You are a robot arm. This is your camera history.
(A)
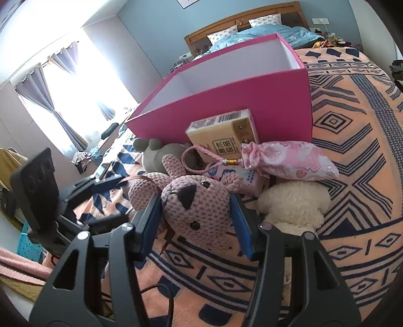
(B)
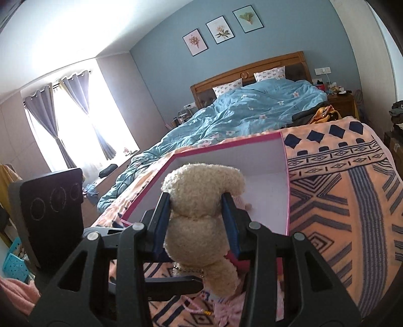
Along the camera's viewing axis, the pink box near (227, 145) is 0.344 m out.
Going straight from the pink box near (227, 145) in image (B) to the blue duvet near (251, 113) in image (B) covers 0.939 m.
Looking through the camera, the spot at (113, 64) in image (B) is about 2.132 m away.
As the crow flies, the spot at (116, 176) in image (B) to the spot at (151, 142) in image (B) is 0.963 m.
